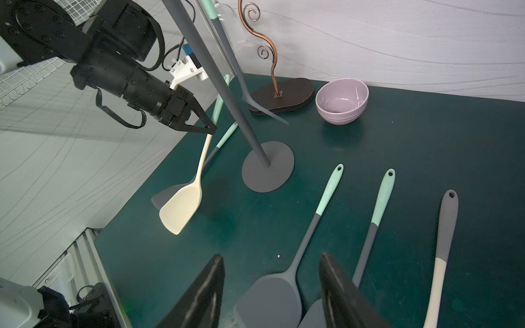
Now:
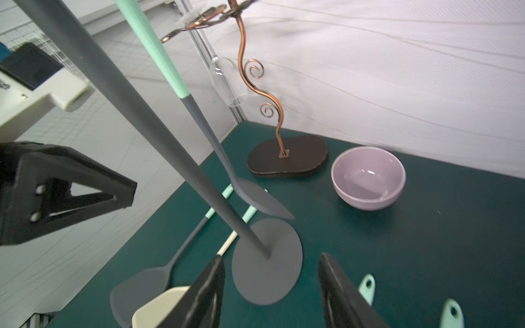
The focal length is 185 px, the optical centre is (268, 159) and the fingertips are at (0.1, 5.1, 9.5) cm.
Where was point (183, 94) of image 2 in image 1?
[214, 15]
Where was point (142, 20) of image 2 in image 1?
out of view
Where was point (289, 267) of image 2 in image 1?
[284, 169]
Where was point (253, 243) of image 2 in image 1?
[259, 152]
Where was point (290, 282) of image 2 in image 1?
[285, 177]
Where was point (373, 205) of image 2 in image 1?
[346, 115]
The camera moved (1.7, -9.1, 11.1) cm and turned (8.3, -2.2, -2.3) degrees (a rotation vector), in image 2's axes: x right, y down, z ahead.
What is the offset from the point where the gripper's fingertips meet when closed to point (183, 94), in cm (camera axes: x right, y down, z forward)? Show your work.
In image 1: (214, 15)
Lens distortion: small
Without the rotation = (214, 15) rotated by (-8.3, 2.2, 2.3) degrees = (231, 53)
Shift in x = 231 − 183 = 48 px
Pixels from centre = 231 − 268 = -37 px
Depth = (focal length × move right − pixels from centre × move ahead) ÷ shift = (185 × 1.7 − (-37) × 11.1) ÷ 48 = (314.5 − (-410.7)) ÷ 48 = 725.2 ÷ 48 = 15.1 cm
Right of the camera ≈ -6.9 cm
Down from the camera ≈ -5.0 cm
Offset = (right, down, depth) − fingertips = (-6.9, -5.0, 15.1) − (0.1, 5.1, 9.5) = (-7.0, -10.1, 5.6) cm
Is that point where the fingertips would close? no
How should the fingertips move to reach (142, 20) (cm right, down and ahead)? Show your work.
In image 1: out of view, so can't triangulate
Estimated depth ≈ 12.1 cm
Right of the camera ≈ -8.3 cm
Down from the camera ≈ -8.6 cm
Offset = (right, down, depth) − fingertips = (-8.3, -8.6, 12.1) − (0.1, 5.1, 9.5) = (-8.4, -13.7, 2.6) cm
Is that point where the fingertips would close? no
